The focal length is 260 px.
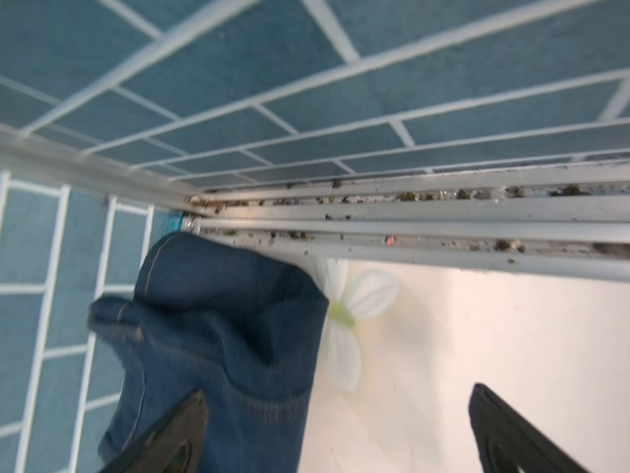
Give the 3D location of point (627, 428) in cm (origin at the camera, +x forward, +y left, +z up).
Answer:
(10.9, -14.2, -8.1)

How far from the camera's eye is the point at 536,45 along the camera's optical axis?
3.63 inches

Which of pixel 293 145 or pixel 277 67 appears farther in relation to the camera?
pixel 293 145

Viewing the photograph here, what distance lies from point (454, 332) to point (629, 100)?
0.131m

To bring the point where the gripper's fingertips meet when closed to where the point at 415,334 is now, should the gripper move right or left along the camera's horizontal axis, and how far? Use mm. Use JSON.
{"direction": "right", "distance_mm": 59}

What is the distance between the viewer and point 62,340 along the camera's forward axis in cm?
29.2

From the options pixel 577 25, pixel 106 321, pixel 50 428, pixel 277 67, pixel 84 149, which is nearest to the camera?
pixel 577 25

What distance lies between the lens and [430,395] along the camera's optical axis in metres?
0.157

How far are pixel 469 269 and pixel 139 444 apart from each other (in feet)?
0.554

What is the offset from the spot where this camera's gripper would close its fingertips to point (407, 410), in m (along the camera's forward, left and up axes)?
(0.069, -0.053, -0.050)

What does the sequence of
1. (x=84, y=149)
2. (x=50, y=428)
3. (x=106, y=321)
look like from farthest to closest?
1. (x=50, y=428)
2. (x=84, y=149)
3. (x=106, y=321)

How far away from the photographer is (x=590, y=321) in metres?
0.122

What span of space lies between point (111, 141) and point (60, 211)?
121 millimetres

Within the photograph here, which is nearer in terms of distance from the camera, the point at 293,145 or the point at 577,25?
the point at 577,25

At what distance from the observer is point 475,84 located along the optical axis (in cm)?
11.7

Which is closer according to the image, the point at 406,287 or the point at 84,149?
the point at 406,287

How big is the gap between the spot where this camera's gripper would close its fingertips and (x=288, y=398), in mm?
79

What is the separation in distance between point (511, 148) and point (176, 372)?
28.6 centimetres

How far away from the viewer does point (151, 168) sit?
0.298 m

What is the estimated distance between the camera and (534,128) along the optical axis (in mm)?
139

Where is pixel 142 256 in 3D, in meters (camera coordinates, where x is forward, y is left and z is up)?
(0.352, 0.219, -0.024)

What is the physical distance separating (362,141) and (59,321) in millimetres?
348

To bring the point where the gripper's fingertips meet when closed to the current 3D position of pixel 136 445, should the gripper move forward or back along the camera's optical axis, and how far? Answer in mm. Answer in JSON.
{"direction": "back", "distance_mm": 24}

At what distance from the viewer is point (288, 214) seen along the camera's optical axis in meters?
0.276

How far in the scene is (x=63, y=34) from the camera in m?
0.125

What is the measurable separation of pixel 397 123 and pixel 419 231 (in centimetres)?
7.2

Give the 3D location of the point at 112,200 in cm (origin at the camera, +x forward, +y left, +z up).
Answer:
(32.8, 23.7, 3.8)
